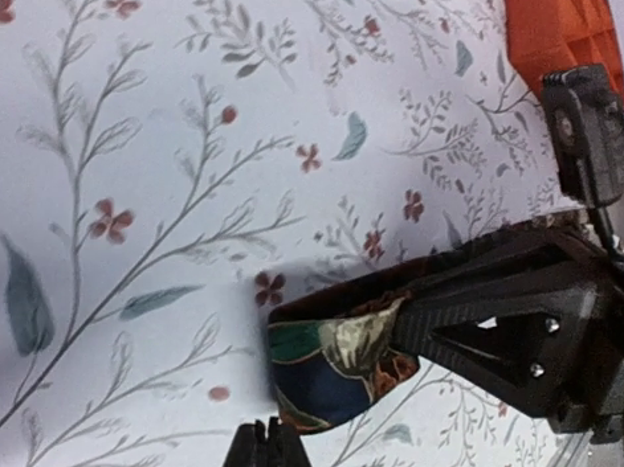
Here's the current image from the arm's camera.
Could you figure out which of the point at column 408, row 132 and the point at column 118, row 135 is farther away?
the point at column 408, row 132
Estimate how far from the lens the point at column 215, row 28 is.
15.4 centimetres
Estimate the camera's range to the point at column 90, row 400.
11.9 centimetres
Estimate how far from the lens the point at column 313, row 119 is.
18.2 centimetres
What's the camera's distance to the point at column 70, row 266?
11.9 centimetres
Estimate the camera's range to the point at column 549, row 12.
29.9 centimetres
